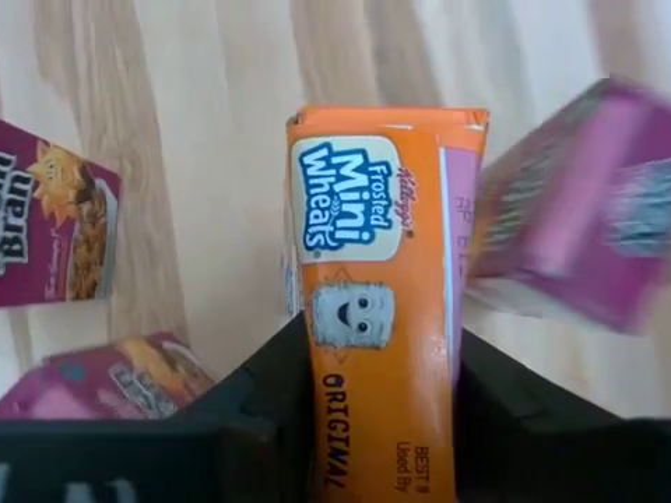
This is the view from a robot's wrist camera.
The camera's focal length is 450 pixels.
(1) At what distance from the camera does the spot at pixel column 555, row 242 appear, in inches? Answer in JSON.
Solution: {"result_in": 5.4}
(2) The spot at pixel column 101, row 78 to the orange cereal box at column 380, row 266, how far, in inches? Answer in JSON.
Solution: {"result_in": 10.4}
(3) What's the distance to the orange cereal box at column 380, row 266 from the camera position, in inches? Answer in JSON.
Solution: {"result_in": 2.7}
(4) I want to know how far the spot at pixel column 544, row 157 is from the spot at pixel column 590, row 119. Measure in inches. Answer in JSON.
Solution: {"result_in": 0.9}
(5) i need the depth for the spot at pixel column 115, row 66
Measure in inches. Answer in JSON.
Solution: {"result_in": 10.4}
